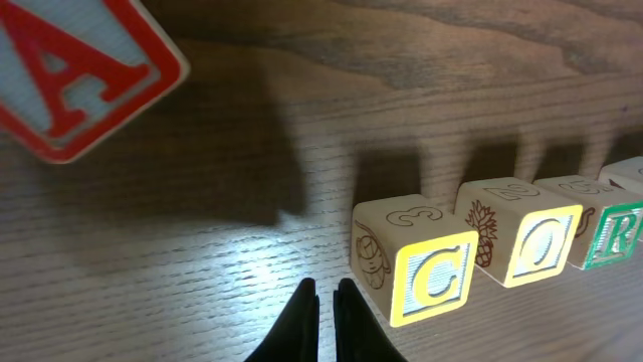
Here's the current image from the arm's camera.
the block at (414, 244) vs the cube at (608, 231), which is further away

the cube

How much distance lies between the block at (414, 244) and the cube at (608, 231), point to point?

~0.091 meters

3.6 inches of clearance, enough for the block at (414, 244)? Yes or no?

yes

